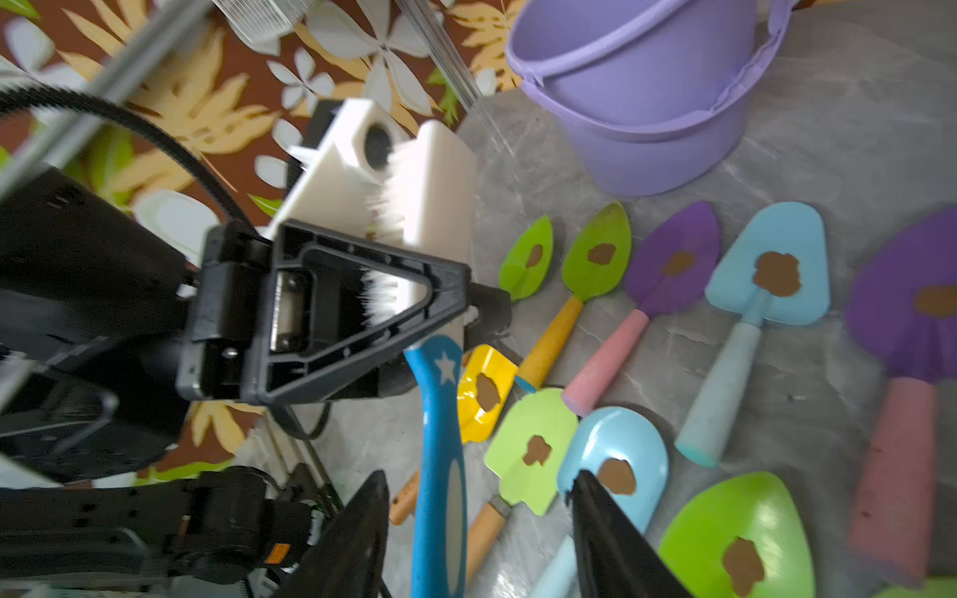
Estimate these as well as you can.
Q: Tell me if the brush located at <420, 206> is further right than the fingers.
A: no
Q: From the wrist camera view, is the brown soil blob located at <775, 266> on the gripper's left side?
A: no
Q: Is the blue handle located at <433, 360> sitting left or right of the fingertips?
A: left
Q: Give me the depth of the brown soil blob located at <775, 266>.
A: 0.261 m
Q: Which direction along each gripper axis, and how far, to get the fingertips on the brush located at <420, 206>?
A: 0.023 m to the left / 0.058 m up / 0.073 m forward
